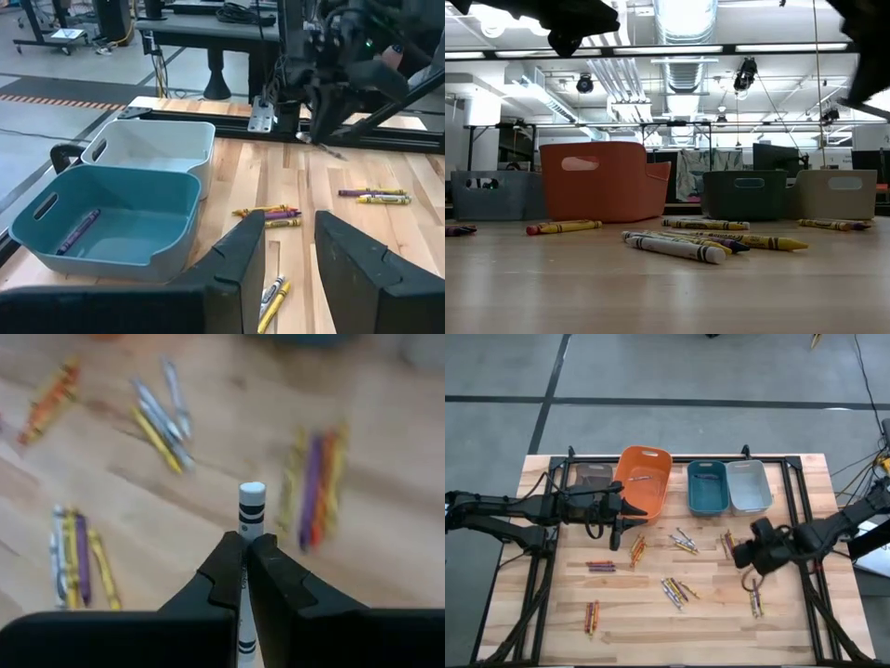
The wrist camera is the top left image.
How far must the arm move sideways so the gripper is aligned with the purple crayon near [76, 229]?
280 mm to the left
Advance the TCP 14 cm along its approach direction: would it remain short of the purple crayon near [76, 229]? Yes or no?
yes
